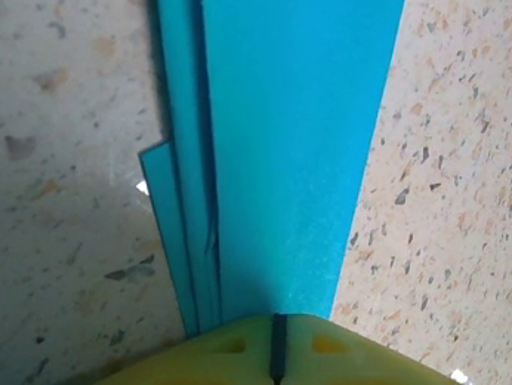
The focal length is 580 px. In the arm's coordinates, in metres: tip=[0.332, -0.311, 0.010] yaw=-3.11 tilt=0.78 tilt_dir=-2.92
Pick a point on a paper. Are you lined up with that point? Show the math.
Paper: at (299, 3)
Spot straight below the gripper: (266, 339)
Gap right in the image ≈ 0.005 m
Gap up in the image ≈ 0.054 m
Image right, in the arm's axes = (cos(yaw), sin(yaw)) = (cos(-3.11), sin(-3.11)) = (-1.000, -0.032)
Image up, in the arm's axes = (-sin(yaw), cos(yaw)) = (0.032, -1.000)
Move = gap right × image right + gap up × image up = 0.005 × (-1.000, -0.032) + 0.054 × (0.032, -1.000) = (-0.003, -0.054) m
Target = tip + move = (0.332, -0.311) + (-0.003, -0.054) = (0.329, -0.365) m
Length of the move = √((-0.003)² + (-0.054)²) = 0.054 m
Lined up (within 0.02 m)? 0.054 ≥ 0.02, so no
